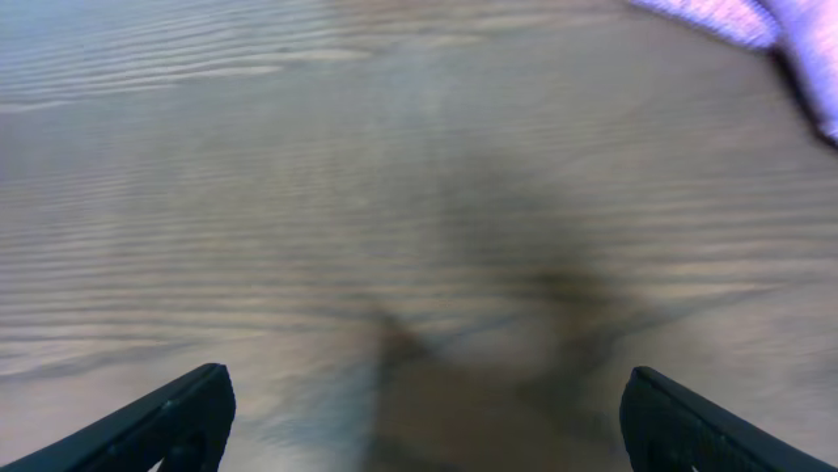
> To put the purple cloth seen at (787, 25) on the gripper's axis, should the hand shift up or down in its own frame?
up
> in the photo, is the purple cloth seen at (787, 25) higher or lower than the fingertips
higher
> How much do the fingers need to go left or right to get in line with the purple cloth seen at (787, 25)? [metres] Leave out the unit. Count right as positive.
0.189
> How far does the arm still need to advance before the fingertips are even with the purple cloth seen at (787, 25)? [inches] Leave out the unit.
6.8
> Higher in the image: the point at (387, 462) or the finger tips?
the finger tips
